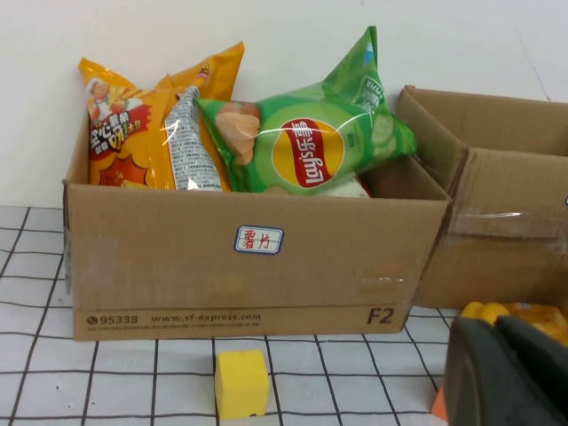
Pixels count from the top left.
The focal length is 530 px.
The surface at column 43, row 143 is how far from the camera? Report lengths in cm. Digits only.
Answer:
57.1
Along the viewing direction, how far away is the surface at column 325, row 398? Report lengths in cm. Digits only.
Answer:
43.6
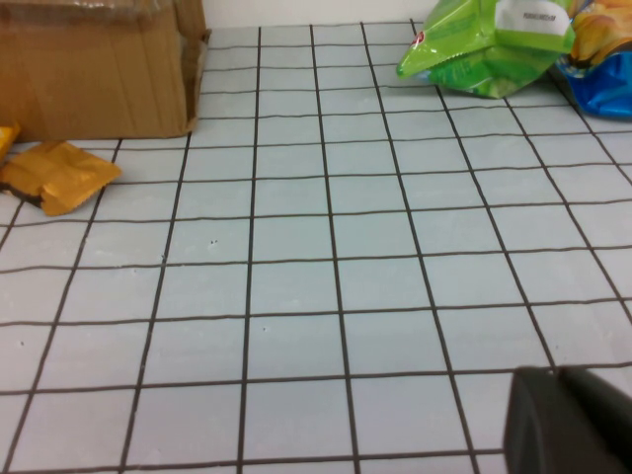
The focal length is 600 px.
The surface at column 544, row 213 is how far from the camera? Report lengths in cm. Digits only.
Answer:
36.3
Along the viewing direction, how far away is the surface at column 507, row 344? Report lengths in cm. Digits only.
Answer:
29.1
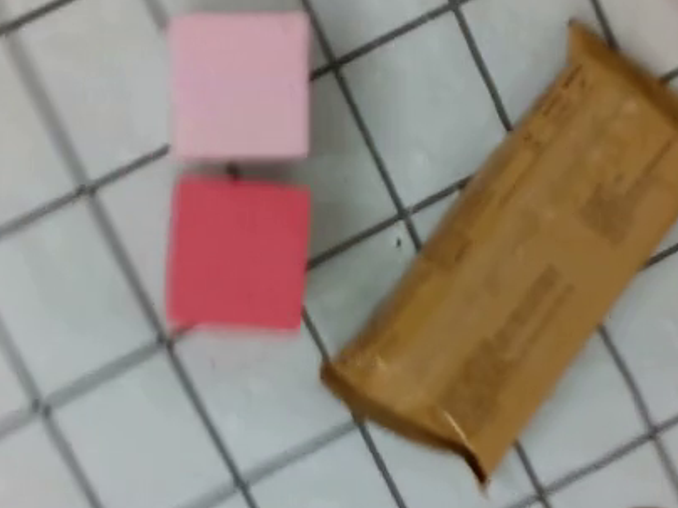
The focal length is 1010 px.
The surface at column 148, row 483 is how far from the camera? Report lengths in cm. Digits only.
Answer:
29.1
Along the viewing direction, how far away is the surface at column 202, row 17? Report lengths in cm. Digits only.
Answer:
26.7
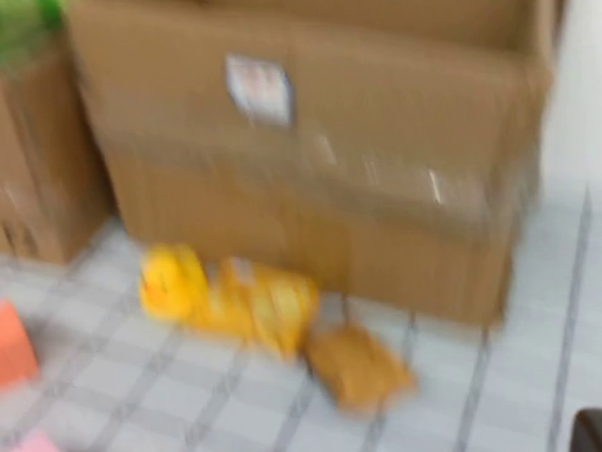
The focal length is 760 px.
The surface at column 245, row 353 is how far from the camera? Report lengths in cm. Digits only.
Answer:
47.2
Along the viewing direction, how far away is the surface at column 311, row 320? Report lengths in cm. Digits only.
Answer:
47.9
